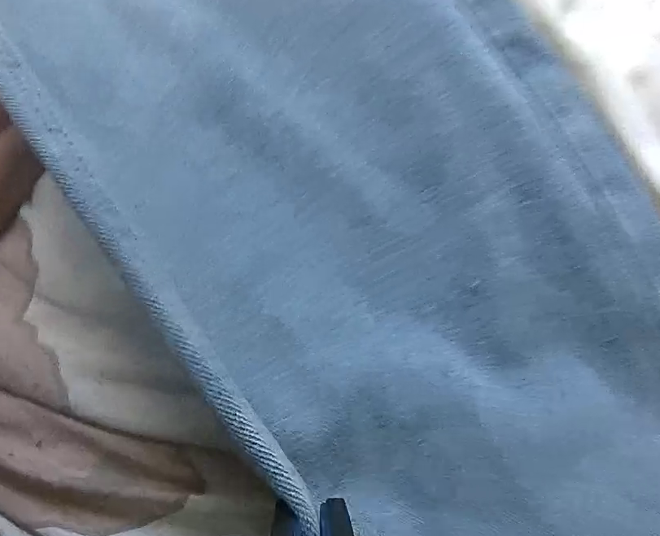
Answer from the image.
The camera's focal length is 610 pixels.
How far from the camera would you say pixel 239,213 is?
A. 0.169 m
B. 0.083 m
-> A
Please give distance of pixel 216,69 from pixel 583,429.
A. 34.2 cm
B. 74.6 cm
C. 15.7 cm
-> C
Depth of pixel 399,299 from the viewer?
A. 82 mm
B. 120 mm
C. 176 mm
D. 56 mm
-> C
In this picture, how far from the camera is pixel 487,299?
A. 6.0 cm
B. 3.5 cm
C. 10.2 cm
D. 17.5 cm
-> D
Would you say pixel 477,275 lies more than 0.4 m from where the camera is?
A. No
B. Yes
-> A
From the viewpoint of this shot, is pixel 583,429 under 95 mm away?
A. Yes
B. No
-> B
